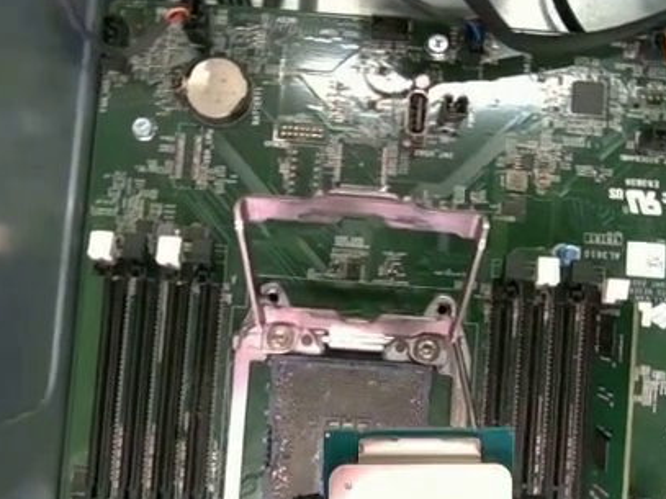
Q: distance from camera to the green motherboard at column 354, row 128?
A) 0.305 m B) 0.153 m C) 0.216 m
A: C) 0.216 m
Q: How far does the camera sit from the open socket at column 337, row 414?
A) 0.208 m B) 0.415 m C) 0.826 m
A: A) 0.208 m
Q: Figure out the depth difference between the surface at column 416, row 162 and the closer surface at column 290, row 210
A) 0.037 m B) 0.054 m C) 0.025 m D) 0.080 m
A: B) 0.054 m
Q: Give me the depth of the surface at column 87, row 458.
A) 0.213 m B) 0.357 m C) 0.597 m D) 0.127 m
A: A) 0.213 m
